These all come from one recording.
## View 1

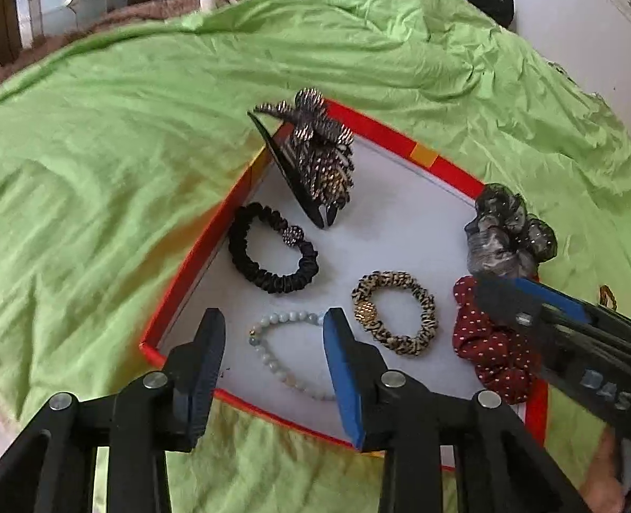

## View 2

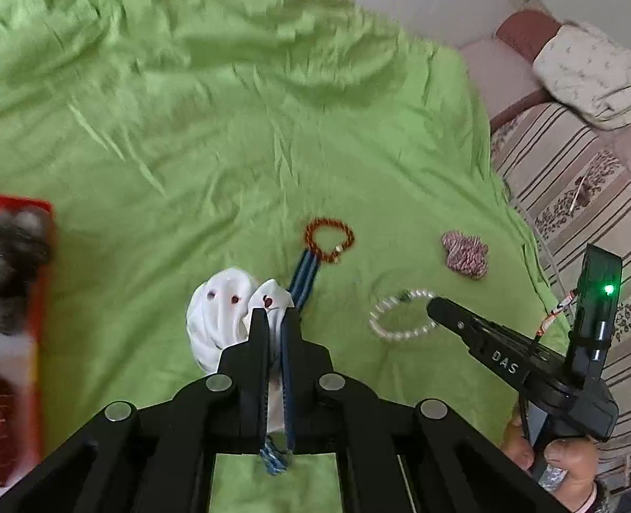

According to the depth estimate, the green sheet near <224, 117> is 0.39 m from the camera.
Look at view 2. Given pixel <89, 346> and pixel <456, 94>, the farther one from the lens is pixel <456, 94>.
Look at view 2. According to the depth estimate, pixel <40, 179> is 0.22 m from the camera.
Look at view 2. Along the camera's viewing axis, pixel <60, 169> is 0.23 m out.
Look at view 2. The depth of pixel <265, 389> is 0.08 m.
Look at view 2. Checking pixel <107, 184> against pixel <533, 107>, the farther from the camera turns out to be pixel <533, 107>.
